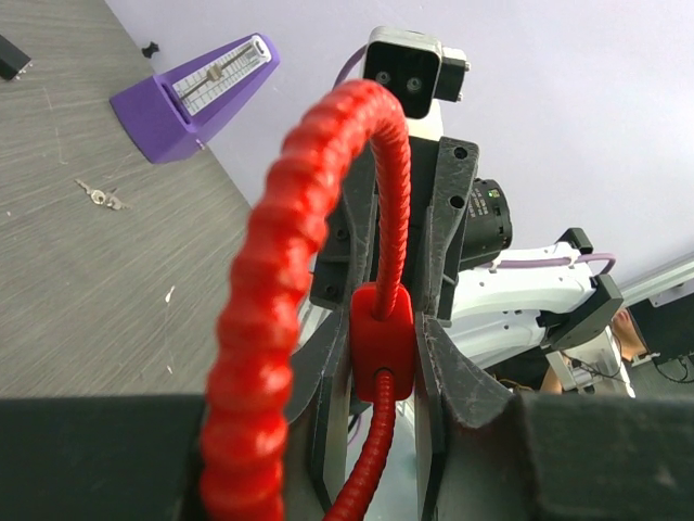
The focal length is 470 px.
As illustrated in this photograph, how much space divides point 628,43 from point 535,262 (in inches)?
17.61

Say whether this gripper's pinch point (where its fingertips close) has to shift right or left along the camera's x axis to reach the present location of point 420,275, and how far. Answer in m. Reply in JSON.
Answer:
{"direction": "right", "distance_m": 0.022}

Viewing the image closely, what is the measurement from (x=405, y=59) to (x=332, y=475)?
0.226m

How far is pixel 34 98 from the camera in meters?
0.503

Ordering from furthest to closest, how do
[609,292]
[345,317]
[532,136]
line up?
[532,136], [609,292], [345,317]

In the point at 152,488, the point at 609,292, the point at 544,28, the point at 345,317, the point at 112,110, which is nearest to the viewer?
the point at 152,488

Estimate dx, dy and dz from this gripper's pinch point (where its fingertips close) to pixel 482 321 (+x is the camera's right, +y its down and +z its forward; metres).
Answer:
(0.142, 0.050, 0.364)

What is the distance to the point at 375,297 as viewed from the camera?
12.2 centimetres

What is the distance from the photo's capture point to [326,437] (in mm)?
79

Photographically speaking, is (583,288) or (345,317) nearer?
(345,317)

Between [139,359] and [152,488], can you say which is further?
[139,359]

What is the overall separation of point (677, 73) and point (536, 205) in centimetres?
28.0

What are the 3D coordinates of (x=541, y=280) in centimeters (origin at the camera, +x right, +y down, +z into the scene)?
(18.9, 1.9, 43.8)

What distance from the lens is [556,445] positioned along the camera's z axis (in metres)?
0.031

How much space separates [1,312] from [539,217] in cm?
71.7

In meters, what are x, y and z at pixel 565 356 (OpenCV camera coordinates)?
(0.489, 0.215, 1.004)

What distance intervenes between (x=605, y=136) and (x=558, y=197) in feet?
0.382

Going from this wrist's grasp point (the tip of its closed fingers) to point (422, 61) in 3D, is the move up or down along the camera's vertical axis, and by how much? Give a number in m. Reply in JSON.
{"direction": "up", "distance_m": 0.127}

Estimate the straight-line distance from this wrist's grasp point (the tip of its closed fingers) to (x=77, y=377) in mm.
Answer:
349

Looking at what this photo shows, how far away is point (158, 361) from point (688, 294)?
3.103ft

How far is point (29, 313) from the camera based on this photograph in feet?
1.288

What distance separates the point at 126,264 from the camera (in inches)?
19.77

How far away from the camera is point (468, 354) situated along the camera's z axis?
53.2 cm

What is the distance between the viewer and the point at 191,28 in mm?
735

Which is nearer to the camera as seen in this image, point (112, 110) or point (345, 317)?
point (345, 317)

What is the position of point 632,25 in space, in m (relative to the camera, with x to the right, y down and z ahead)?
(0.417, -0.343, 0.643)

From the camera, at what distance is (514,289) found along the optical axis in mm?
424
